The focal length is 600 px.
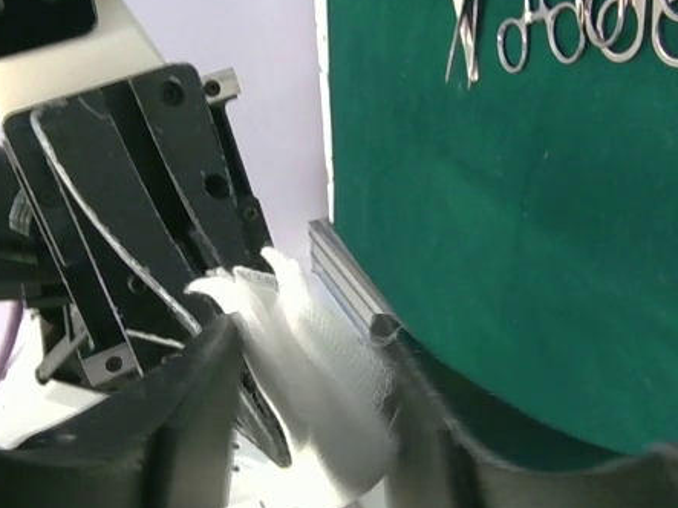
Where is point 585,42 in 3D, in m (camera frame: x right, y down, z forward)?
(0.114, -0.098, 0.282)

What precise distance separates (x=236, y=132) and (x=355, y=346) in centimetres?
57.8

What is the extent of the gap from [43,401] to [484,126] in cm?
29.8

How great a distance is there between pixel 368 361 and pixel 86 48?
0.142 m

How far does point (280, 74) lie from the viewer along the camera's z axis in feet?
2.127

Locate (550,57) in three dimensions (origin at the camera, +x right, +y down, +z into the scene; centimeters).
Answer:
(10.6, -9.9, 30.7)

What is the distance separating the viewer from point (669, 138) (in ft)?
0.838

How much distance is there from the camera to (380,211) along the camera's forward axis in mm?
560

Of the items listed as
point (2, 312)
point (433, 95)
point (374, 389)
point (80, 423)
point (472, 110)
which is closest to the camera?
point (80, 423)

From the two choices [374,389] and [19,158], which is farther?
[19,158]

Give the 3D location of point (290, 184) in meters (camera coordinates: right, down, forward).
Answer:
(-0.060, -0.084, 0.728)

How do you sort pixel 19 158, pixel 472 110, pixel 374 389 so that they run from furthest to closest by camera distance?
pixel 472 110 → pixel 19 158 → pixel 374 389

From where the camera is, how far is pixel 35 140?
169 mm

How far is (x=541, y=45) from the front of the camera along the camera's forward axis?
1.019 feet

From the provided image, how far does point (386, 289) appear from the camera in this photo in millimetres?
597

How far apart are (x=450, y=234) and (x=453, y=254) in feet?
0.052

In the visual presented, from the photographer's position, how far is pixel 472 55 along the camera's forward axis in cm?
36.4

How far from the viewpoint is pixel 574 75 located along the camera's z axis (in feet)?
0.967

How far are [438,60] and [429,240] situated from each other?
142mm

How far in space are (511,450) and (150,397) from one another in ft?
0.175

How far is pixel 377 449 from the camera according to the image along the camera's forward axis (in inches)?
4.78

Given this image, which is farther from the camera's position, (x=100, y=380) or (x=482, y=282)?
(x=482, y=282)

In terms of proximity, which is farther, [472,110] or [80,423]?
[472,110]
